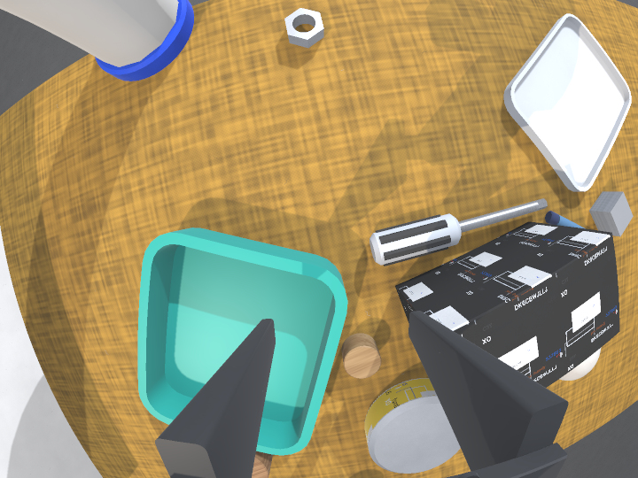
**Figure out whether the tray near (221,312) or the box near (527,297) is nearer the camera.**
box

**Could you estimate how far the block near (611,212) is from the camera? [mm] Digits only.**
186

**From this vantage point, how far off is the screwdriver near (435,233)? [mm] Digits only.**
196

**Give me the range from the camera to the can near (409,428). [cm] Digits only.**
19.9

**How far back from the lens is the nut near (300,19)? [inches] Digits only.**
7.7

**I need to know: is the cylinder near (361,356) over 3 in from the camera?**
yes

